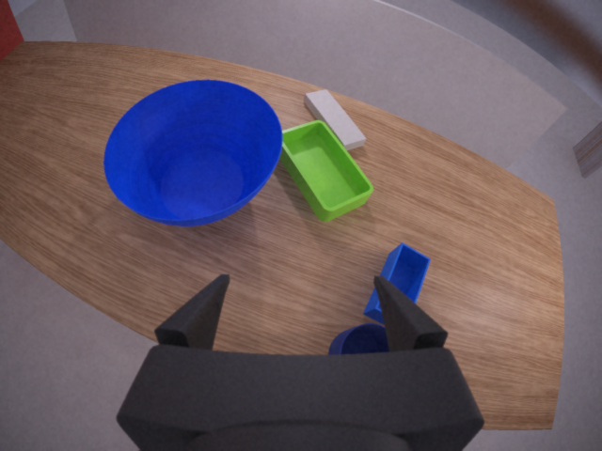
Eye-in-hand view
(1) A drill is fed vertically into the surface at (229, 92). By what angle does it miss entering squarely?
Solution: Approximately 75°
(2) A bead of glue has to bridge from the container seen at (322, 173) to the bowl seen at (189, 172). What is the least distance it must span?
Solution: Approximately 45 millimeters
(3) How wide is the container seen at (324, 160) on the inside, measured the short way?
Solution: Approximately 86 millimeters
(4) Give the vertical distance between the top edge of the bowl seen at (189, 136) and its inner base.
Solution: Approximately 116 millimeters
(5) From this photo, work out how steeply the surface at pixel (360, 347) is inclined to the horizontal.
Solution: Approximately 0°
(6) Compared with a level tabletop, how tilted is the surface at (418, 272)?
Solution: Approximately 89°
